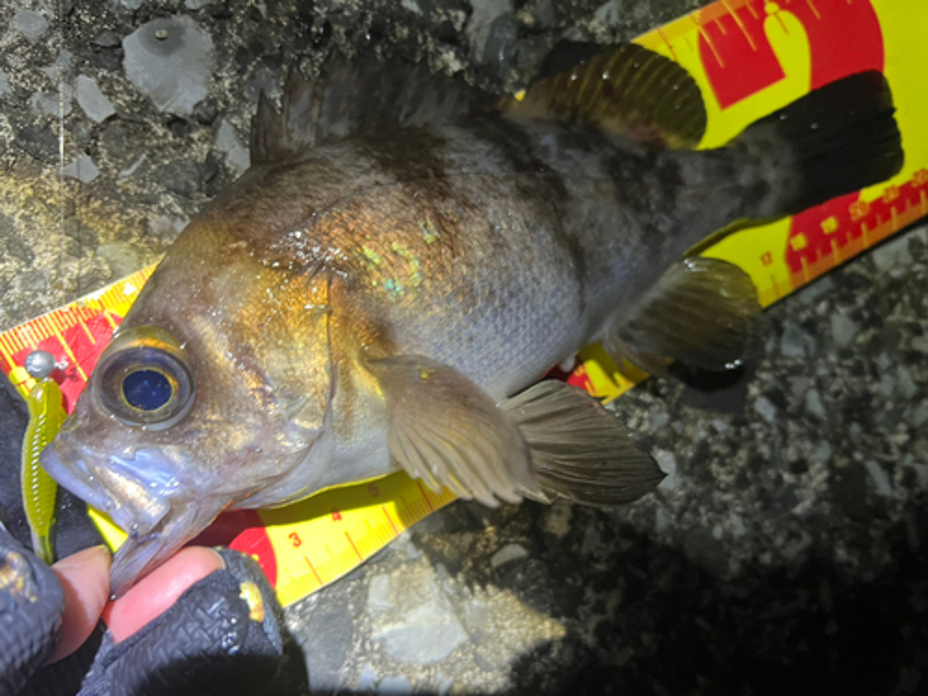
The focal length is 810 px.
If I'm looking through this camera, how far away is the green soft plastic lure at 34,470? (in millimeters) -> Close to 191 millimeters.
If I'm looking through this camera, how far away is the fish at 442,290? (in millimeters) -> Close to 168 millimeters.
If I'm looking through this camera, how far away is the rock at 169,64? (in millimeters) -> Close to 221 millimeters.
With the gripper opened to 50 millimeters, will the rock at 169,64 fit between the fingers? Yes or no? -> Yes.
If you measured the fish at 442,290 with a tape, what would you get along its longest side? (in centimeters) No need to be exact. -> Around 19 centimeters long.
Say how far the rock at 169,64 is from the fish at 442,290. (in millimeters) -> Straight line: 113 millimeters.
